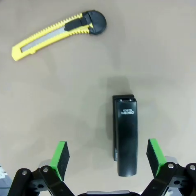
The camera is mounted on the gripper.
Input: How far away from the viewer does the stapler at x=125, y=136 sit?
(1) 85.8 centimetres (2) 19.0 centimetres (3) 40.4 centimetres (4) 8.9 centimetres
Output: (2)
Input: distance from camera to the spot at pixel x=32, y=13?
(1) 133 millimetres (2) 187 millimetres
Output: (2)
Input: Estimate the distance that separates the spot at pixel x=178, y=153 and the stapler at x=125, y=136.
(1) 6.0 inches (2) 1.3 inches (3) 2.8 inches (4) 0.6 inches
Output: (1)
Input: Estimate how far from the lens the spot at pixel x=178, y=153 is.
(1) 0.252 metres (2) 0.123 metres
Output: (1)
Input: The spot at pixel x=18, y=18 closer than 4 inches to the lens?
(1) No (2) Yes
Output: (1)
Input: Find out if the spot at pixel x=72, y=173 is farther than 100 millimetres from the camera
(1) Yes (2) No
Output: (1)
